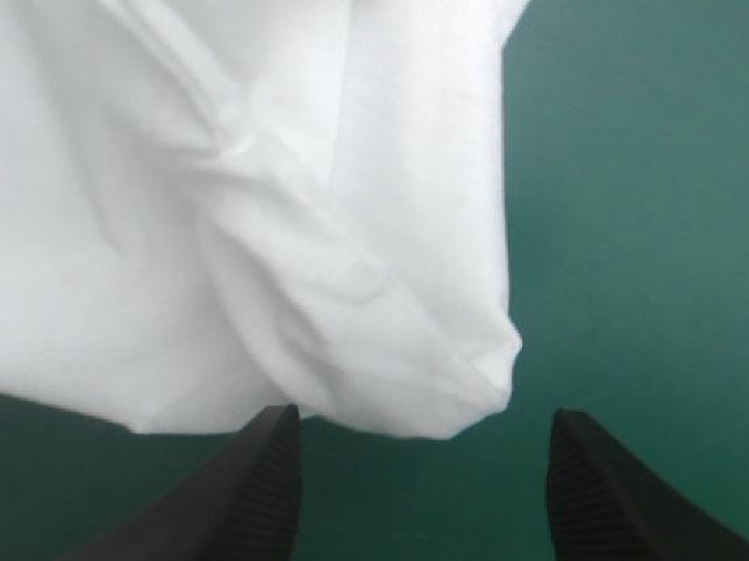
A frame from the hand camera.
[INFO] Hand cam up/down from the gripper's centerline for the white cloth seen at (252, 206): Up
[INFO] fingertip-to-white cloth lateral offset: 4.3 centimetres left
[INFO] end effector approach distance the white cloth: 5.4 centimetres
